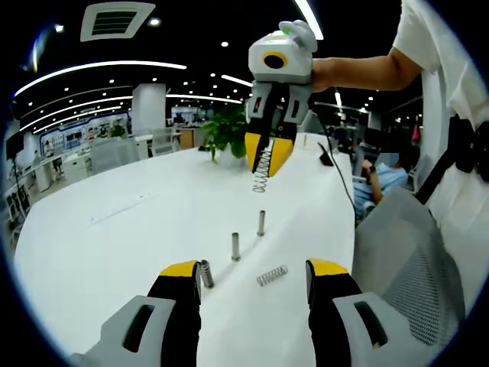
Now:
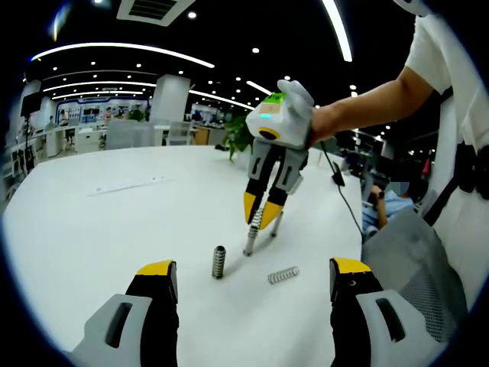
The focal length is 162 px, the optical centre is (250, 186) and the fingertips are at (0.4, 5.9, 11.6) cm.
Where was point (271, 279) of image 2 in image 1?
[261, 281]
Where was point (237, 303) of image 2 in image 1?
[229, 309]
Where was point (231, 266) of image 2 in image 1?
[220, 274]
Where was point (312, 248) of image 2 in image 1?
[301, 241]
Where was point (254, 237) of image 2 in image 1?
[238, 243]
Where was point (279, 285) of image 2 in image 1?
[269, 286]
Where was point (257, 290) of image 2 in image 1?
[247, 294]
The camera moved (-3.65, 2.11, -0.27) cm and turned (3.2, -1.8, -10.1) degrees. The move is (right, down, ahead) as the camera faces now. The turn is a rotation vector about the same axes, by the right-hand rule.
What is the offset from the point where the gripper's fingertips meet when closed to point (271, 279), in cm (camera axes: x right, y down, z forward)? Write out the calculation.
Match in image 1: (261, 281)
Lens distortion: too large to triangulate
Estimated depth ≈ 21.4 cm
Right of the camera ≈ 3.2 cm
Down from the camera ≈ 13.9 cm
From the fingertips = (right, down, depth) - fingertips = (3.2, 13.9, 21.4) - (0.4, 5.9, 11.6) = (2.8, 8.0, 9.8) cm
Is that point where the fingertips would close? no
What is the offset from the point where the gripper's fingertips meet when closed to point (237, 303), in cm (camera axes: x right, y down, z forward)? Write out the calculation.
Match in image 1: (229, 309)
Lens distortion: too large to triangulate
Estimated depth ≈ 17.0 cm
Right of the camera ≈ -1.7 cm
Down from the camera ≈ 15.2 cm
From the fingertips = (right, down, depth) - fingertips = (-1.7, 15.2, 17.0) - (0.4, 5.9, 11.6) = (-2.1, 9.3, 5.4) cm
Is that point where the fingertips would close? no
